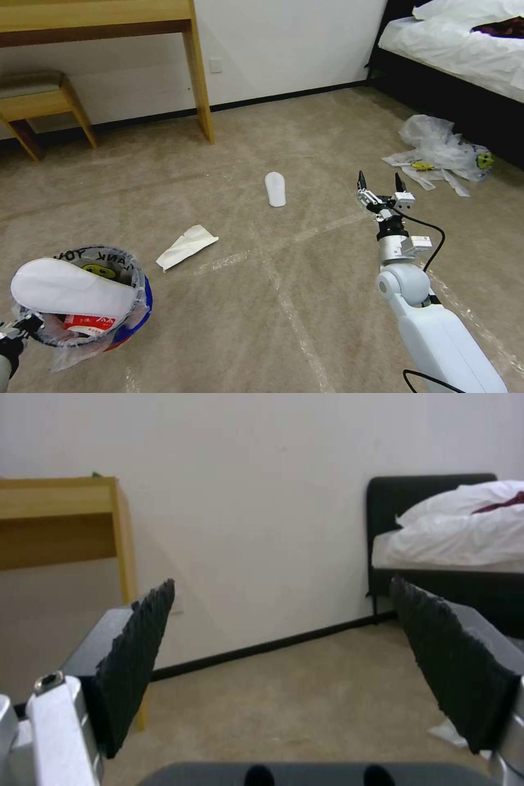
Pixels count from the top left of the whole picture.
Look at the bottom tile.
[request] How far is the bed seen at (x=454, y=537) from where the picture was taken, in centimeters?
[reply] ~133.4cm
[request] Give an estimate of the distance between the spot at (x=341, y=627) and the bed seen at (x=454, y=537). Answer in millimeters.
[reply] ~779mm
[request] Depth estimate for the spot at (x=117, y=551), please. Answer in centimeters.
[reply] ~99.5cm
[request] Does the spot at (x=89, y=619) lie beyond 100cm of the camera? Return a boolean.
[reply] true
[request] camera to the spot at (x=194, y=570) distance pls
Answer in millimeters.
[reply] ~1544mm
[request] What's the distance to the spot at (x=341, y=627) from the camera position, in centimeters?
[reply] ~186.6cm
